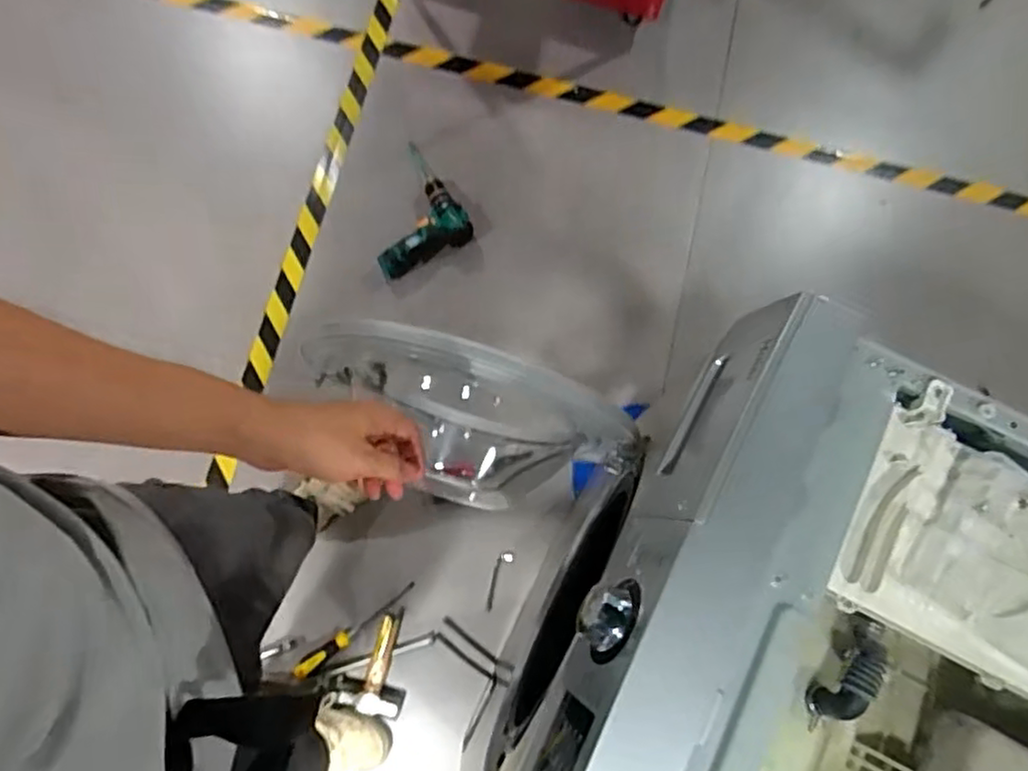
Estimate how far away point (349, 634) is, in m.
1.205
